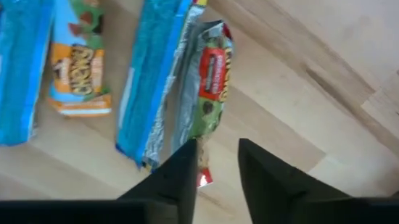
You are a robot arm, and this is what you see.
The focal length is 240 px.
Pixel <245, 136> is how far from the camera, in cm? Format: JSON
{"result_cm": 18.3}

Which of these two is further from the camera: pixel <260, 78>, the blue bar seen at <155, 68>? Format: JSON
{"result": "pixel <260, 78>"}

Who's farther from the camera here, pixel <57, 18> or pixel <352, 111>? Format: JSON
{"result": "pixel <352, 111>"}

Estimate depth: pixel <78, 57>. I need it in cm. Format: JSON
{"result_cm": 13.6}

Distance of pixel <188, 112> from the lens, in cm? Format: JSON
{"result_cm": 15.3}

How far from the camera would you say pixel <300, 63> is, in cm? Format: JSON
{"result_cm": 15.9}

